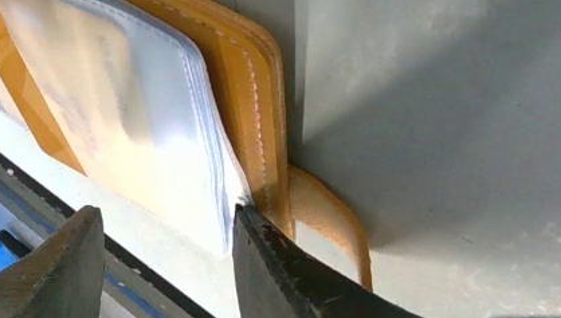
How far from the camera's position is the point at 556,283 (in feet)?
0.332

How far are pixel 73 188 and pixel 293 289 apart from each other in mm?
207

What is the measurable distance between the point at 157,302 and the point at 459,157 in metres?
0.272

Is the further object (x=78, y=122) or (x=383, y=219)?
(x=78, y=122)

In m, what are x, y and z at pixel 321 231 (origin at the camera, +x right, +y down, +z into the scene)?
(0.008, 0.015, 0.127)

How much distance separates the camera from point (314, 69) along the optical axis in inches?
3.78

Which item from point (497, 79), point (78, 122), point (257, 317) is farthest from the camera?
point (78, 122)

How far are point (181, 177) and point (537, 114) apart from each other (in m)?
0.078

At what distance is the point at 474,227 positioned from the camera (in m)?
0.103

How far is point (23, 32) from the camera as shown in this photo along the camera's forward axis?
4.91 inches

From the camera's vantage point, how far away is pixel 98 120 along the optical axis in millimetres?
137

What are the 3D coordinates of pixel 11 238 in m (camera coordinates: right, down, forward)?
(-0.294, 0.088, 0.593)

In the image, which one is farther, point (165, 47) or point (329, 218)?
point (329, 218)

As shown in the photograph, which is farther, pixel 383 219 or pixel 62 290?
pixel 383 219

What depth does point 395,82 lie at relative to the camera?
8.8 cm

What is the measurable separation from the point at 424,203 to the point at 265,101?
0.108ft

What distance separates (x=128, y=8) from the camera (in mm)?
96

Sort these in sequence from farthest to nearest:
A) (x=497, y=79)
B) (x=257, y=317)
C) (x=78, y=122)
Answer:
(x=78, y=122), (x=257, y=317), (x=497, y=79)

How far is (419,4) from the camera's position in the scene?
7.5 centimetres

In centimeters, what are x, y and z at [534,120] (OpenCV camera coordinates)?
(3.1, -0.5, 7.9)

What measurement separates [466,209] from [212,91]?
0.152 ft

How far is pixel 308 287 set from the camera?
94 mm
